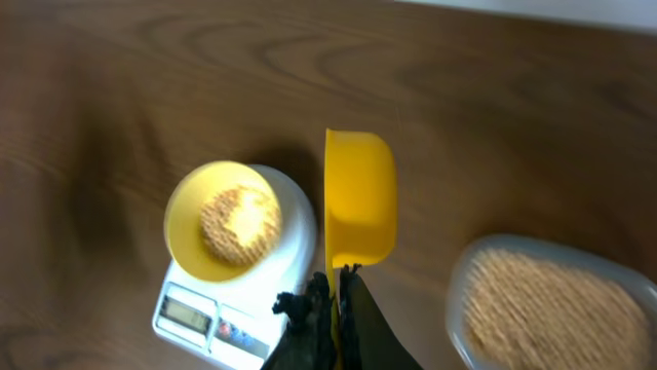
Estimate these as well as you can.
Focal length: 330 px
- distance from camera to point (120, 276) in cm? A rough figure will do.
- 42 cm
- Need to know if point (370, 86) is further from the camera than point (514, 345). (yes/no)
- yes
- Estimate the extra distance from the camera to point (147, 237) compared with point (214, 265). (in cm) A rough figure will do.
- 8 cm
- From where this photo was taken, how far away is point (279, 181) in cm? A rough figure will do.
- 37 cm
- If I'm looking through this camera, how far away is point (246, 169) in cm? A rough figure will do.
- 33 cm
